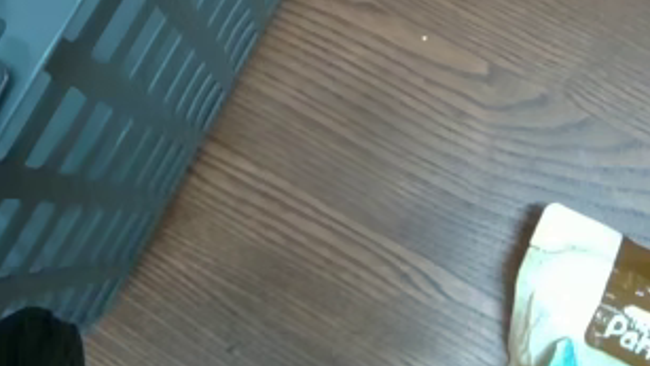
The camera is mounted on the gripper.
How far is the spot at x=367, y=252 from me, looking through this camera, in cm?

40.6

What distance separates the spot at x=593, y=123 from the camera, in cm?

40.0

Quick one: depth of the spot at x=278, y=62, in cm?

42.3

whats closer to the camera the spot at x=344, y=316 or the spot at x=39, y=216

spot at x=39, y=216

